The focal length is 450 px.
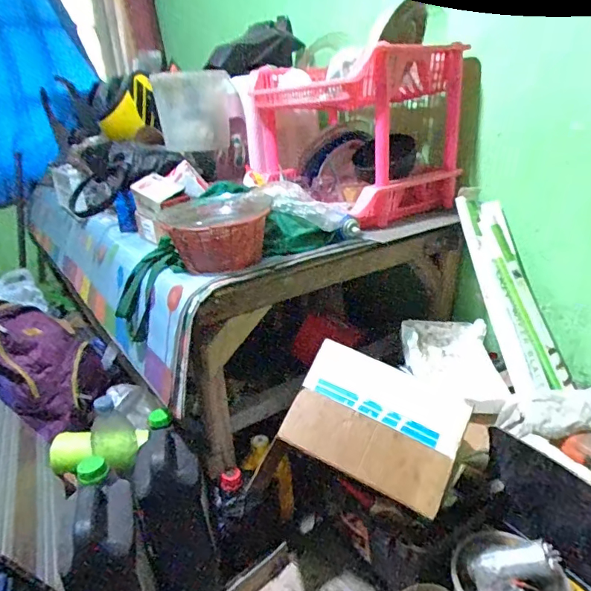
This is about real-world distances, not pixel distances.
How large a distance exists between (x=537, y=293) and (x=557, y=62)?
1.523ft

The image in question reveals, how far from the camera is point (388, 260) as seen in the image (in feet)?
3.398

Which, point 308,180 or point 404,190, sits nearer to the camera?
point 404,190

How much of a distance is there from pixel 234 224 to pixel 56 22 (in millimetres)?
1892

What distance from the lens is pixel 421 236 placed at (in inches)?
41.33

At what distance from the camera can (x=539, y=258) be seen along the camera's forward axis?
3.257ft

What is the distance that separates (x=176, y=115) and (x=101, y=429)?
78.5 cm

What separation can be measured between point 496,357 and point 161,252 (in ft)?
2.607

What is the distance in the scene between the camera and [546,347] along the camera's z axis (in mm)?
938

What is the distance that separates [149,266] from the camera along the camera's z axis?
0.893 metres

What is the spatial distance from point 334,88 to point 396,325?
0.572 metres

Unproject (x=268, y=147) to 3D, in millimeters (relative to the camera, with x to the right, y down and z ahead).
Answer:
(-74, -404, 1229)

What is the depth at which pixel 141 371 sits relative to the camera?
36.17 inches

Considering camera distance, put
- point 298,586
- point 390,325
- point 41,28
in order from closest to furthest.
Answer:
point 298,586 < point 390,325 < point 41,28

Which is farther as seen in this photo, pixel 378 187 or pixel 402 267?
pixel 402 267

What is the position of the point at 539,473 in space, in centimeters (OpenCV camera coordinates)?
(39.1, 28.5, 72.5)

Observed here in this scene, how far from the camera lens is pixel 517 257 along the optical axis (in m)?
1.001

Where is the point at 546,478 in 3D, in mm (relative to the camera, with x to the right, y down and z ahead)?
(397, 289, 715)

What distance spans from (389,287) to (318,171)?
1.149 ft

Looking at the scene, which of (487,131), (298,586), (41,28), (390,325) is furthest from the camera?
(41,28)

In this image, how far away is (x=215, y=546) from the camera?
0.858 meters

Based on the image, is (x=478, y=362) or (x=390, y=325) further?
(x=390, y=325)

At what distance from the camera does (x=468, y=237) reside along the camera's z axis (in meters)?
0.989
